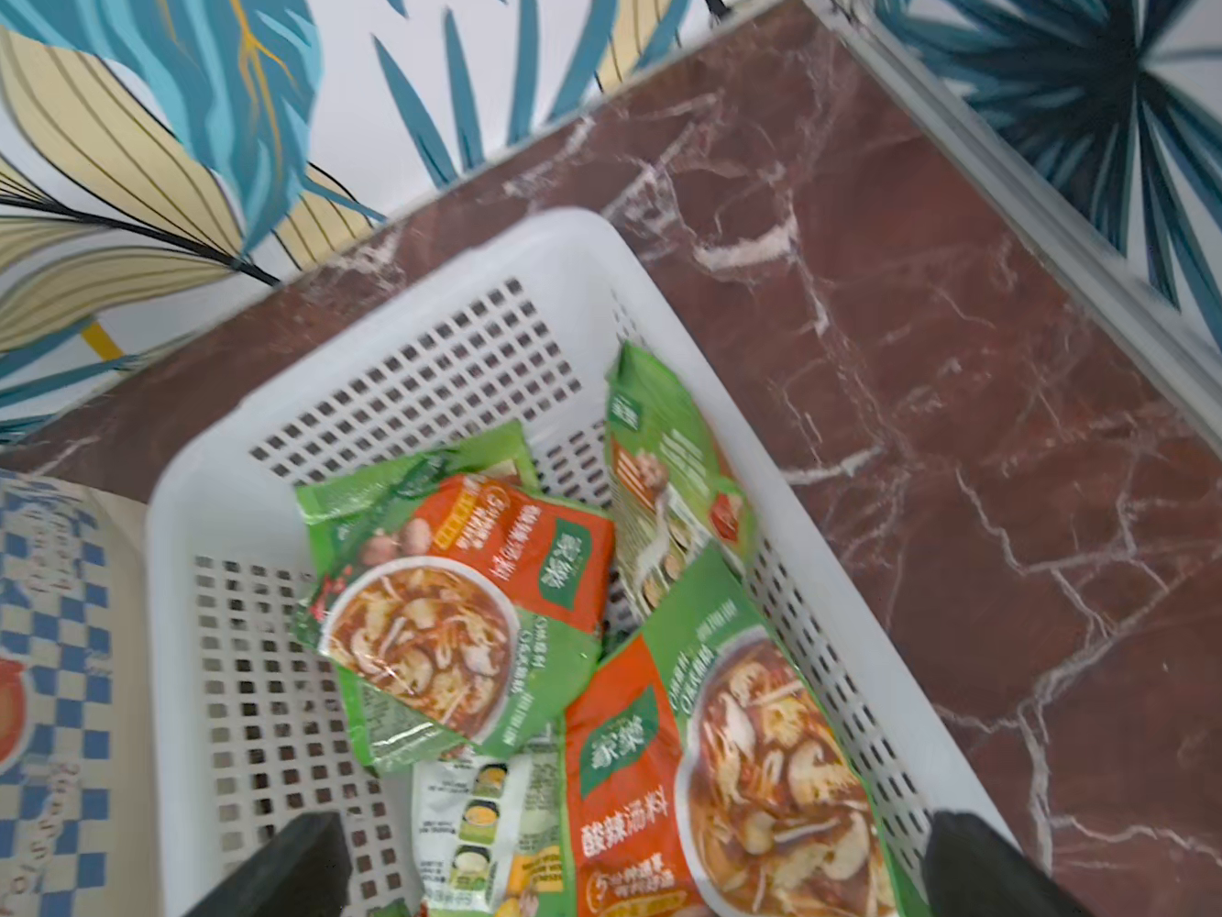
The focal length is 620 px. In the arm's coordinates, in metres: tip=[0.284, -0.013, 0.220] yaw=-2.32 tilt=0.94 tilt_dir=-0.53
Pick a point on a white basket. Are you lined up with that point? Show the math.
White basket: pixel (224, 541)
Going straight down, the gripper lands at: (749, 828)
Error right in the picture: about -0.262 m
Error up in the picture: about 0.121 m
Picture right, in the arm's axes = (cos(yaw), sin(yaw)) = (cos(-2.32), sin(-2.32)) = (-0.681, -0.732)
Picture up, in the arm's axes = (-sin(yaw), cos(yaw)) = (0.732, -0.681)
Move = error right * picture right + error up * picture up = -0.262 * (-0.681, -0.732) + 0.121 * (0.732, -0.681) = (0.267, 0.109) m
Target = tip + move = (0.284, -0.013) + (0.267, 0.109) = (0.551, 0.096) m
Distance to move = sqrt(0.267^2 + 0.109^2) = 0.288 m
Lined up (within 0.02 m)? 0.288 >= 0.02, so no
